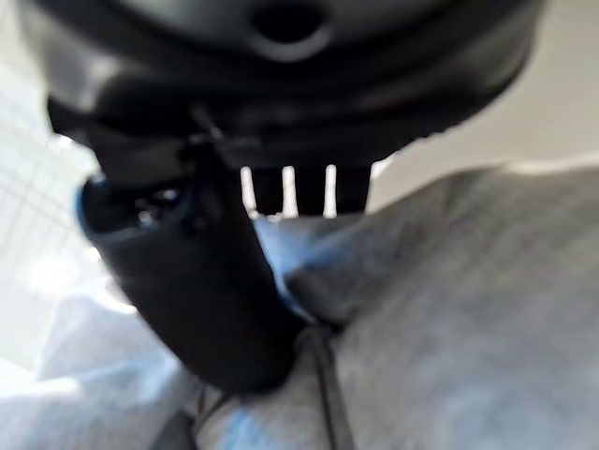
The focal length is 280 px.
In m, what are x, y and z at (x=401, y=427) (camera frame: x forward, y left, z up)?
(0.072, -0.026, -0.049)

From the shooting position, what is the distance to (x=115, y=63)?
0.043 m

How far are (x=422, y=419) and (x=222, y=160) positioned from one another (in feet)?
0.254

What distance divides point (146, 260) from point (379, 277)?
0.208ft

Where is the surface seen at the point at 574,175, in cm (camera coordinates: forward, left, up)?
(6.8, -6.7, 1.4)

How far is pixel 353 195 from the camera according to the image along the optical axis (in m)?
0.122

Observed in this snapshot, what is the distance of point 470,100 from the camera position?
0.183 ft

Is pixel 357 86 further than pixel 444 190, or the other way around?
pixel 444 190

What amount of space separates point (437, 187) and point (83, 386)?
0.142m

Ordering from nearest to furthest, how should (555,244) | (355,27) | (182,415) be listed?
1. (355,27)
2. (555,244)
3. (182,415)

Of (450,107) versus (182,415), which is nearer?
(450,107)

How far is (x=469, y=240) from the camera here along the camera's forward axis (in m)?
0.076

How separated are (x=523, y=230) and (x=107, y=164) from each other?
3.67 inches

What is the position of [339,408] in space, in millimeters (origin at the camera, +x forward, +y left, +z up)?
(81, -12, -50)

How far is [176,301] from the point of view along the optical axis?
6.8cm

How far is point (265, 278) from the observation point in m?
0.078

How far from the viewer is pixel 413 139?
2.41 inches

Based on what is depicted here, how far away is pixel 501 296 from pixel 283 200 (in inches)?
3.64

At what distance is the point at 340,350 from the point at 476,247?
0.158 feet

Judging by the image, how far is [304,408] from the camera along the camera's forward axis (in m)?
0.082

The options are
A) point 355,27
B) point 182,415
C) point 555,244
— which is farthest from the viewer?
point 182,415

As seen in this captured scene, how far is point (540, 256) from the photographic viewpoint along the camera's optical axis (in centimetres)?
6.5

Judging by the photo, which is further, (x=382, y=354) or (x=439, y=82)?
(x=382, y=354)
